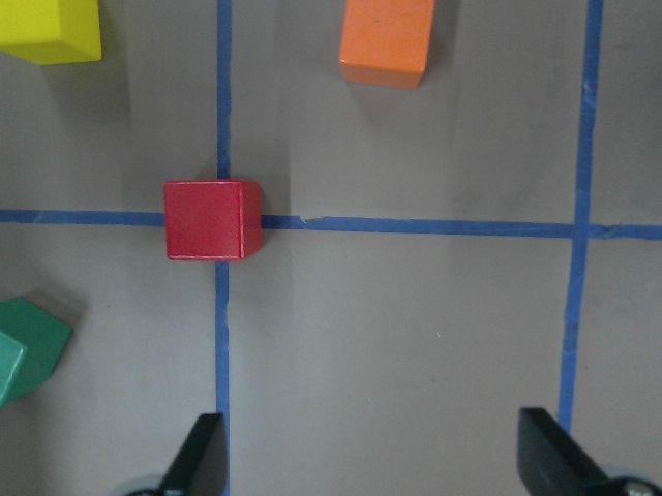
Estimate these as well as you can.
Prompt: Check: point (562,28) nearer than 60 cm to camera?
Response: yes

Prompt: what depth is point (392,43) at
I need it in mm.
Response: 272 mm

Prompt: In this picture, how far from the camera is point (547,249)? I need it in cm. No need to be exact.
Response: 33 cm

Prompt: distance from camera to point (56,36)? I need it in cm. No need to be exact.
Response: 29 cm

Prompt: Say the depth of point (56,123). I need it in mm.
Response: 341 mm

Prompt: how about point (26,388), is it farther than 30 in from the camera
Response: no

